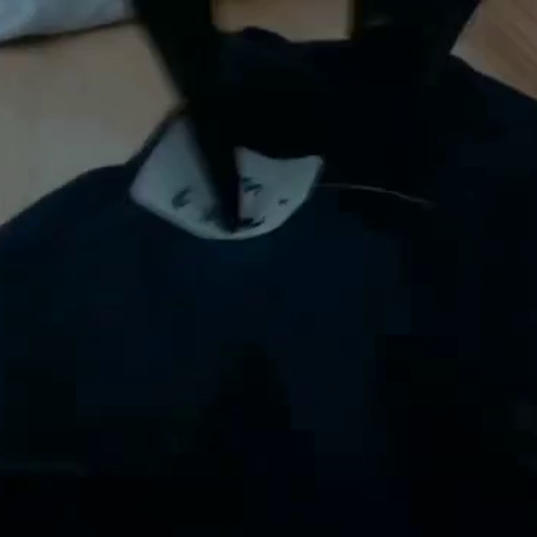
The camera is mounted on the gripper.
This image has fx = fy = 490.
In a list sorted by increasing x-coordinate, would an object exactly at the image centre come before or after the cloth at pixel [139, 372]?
after
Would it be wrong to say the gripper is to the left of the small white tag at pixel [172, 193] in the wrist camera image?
yes
